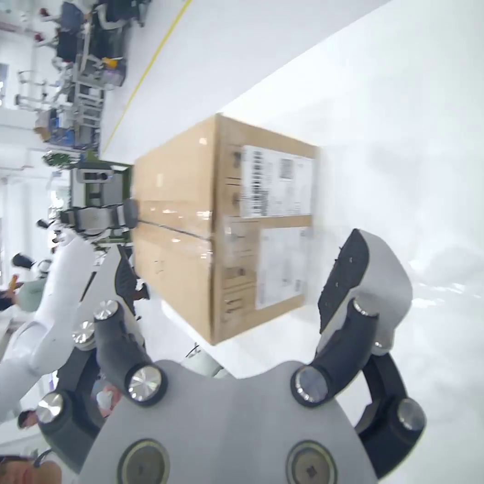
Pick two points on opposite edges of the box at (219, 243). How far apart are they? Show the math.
True size ≈ 23.1 cm
Edges: (213, 344), (228, 119)
Apparent size = √((228 - 213)² + (344 - 119)²) = 225 px
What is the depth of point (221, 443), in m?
0.047
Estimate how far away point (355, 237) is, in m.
0.095
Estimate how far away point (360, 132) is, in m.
0.253
